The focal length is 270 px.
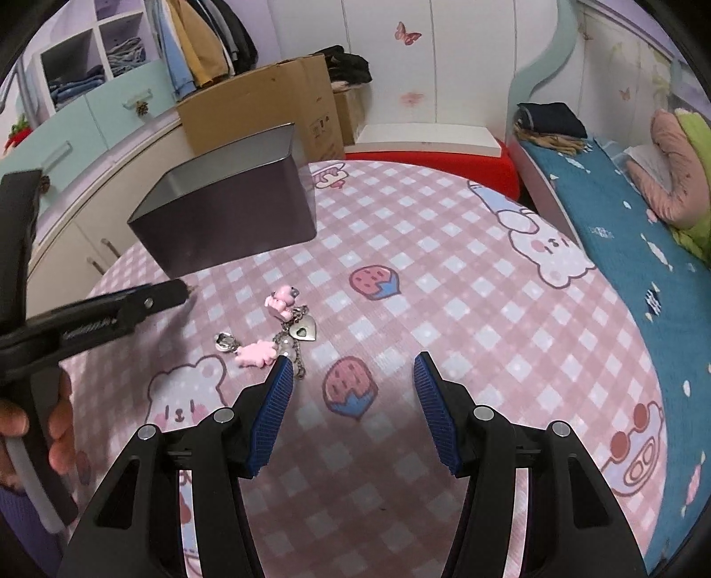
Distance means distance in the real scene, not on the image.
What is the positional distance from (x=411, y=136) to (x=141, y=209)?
1.169 m

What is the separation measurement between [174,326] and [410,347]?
0.165 meters

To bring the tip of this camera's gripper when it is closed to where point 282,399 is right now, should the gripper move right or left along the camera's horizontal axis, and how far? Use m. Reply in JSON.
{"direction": "left", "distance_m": 0.029}

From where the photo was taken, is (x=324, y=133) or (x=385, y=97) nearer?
(x=324, y=133)

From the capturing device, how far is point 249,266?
196 mm

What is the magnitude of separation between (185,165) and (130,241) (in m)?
0.638

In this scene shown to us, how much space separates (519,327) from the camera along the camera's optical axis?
13.1cm

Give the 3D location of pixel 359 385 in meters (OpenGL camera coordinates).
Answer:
(0.004, -0.043, -0.129)

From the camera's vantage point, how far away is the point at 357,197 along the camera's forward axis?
0.228 metres

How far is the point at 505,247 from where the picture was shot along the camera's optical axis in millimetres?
167

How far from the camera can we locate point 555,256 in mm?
155

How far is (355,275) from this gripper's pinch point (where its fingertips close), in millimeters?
66

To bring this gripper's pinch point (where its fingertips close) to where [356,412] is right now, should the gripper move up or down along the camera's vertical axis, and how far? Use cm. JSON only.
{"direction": "down", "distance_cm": 1.8}

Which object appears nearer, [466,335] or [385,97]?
[466,335]

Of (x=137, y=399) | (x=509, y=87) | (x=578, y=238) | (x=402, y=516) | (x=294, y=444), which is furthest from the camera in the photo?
(x=509, y=87)

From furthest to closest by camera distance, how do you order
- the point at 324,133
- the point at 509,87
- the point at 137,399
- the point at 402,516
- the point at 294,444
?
the point at 509,87 > the point at 324,133 > the point at 137,399 > the point at 294,444 > the point at 402,516

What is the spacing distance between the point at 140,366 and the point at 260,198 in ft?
0.497

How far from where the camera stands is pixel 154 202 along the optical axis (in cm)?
19.3

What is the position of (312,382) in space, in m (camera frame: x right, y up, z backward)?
(-0.019, -0.043, -0.134)

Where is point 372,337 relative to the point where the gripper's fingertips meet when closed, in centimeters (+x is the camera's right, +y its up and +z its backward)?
(1.0, 1.5, -1.5)

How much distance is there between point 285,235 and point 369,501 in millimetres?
175

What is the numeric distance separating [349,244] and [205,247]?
112 millimetres

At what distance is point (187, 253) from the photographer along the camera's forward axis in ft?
0.625

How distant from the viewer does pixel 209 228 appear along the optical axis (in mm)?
177

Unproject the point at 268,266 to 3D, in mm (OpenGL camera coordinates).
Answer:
(-60, 21, -192)

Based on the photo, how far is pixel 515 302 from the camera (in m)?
0.141

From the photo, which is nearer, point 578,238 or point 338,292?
point 338,292
